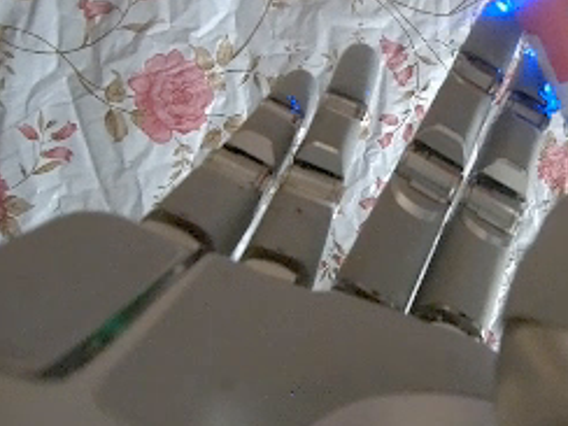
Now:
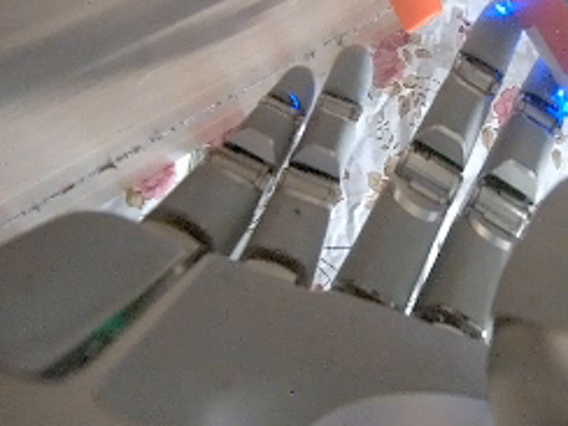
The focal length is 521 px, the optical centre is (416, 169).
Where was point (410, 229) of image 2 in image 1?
moved
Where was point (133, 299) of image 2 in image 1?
on the gripper
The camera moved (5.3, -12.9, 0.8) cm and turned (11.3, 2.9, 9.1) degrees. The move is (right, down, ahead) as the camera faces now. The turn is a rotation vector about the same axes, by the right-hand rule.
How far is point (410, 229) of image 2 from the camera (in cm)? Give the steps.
Same point in image 1: it moved, so can't triangulate
Depth ~ 11.8 cm
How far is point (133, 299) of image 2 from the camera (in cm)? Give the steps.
Same point in image 1: it moves with the camera, so can't triangulate
Depth ~ 6.4 cm
